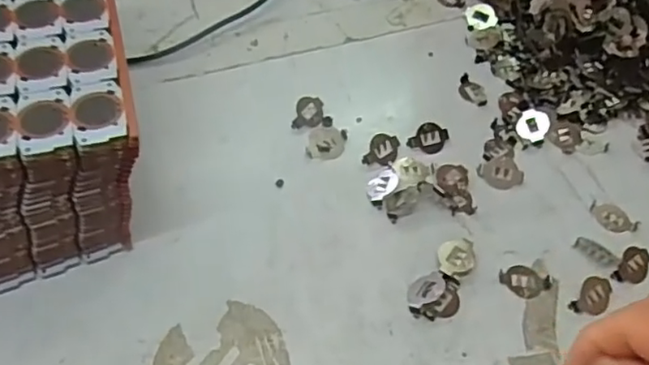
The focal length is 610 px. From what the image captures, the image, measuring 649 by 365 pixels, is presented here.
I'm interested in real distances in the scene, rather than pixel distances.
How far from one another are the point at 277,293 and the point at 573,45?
0.24 meters

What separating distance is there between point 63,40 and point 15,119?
0.04 metres

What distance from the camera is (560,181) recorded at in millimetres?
311

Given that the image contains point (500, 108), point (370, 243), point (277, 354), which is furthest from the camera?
point (500, 108)

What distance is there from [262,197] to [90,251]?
80mm

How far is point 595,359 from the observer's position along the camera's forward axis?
22.5cm

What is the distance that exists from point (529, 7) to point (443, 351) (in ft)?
0.78

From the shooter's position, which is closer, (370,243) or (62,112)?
(62,112)

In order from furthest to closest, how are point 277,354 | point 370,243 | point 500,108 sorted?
1. point 500,108
2. point 370,243
3. point 277,354

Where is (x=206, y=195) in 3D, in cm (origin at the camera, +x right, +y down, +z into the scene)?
(-5.7, 0.6, 29.0)

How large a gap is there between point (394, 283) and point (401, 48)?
15.8cm

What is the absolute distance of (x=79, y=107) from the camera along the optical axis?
21.8 cm

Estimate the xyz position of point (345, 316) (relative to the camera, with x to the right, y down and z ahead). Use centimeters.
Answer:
(0.9, 5.7, 25.5)

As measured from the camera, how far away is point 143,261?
26.4 centimetres

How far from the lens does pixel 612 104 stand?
1.123 feet

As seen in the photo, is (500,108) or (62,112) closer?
(62,112)

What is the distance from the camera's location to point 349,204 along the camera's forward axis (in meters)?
0.29

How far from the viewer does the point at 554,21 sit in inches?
14.55

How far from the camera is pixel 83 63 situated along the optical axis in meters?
0.23

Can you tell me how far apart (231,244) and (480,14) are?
0.22m

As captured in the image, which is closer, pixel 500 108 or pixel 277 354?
pixel 277 354

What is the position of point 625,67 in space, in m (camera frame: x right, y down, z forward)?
(0.179, -0.068, 0.361)

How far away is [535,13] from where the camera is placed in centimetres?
37.9
